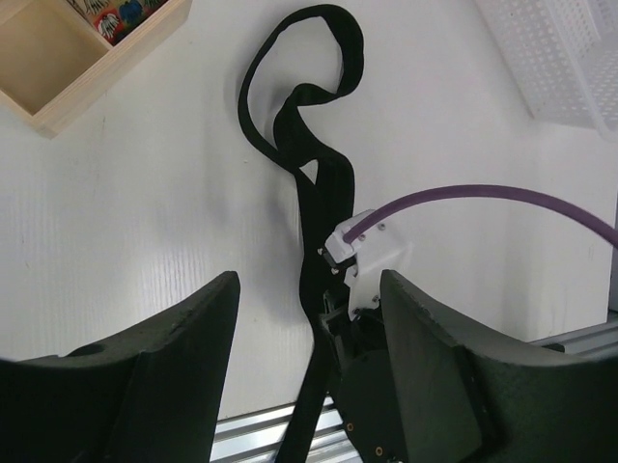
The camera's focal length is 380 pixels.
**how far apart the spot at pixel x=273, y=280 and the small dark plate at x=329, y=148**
Small dark plate not found.

**Based on this photo, what's the distance between the wooden compartment box at x=58, y=58 and the spot at pixel x=93, y=175?**
9.5 cm.

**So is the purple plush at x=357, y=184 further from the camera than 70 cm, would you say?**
No purple plush visible.

